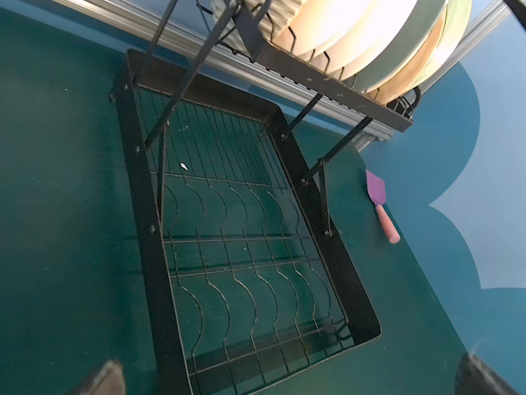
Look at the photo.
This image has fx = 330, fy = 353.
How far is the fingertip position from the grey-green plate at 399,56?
I'd put it at 28 cm.
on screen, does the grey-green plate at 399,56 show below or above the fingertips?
The grey-green plate at 399,56 appears above the fingertips in the 2D image.
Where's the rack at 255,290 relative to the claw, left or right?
From what I can see, left.
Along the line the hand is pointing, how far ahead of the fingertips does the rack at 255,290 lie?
Looks like 26 cm.
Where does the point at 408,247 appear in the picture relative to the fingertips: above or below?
The point at 408,247 appears above the fingertips in the picture.
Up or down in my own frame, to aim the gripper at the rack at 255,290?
It's down in the gripper's frame.
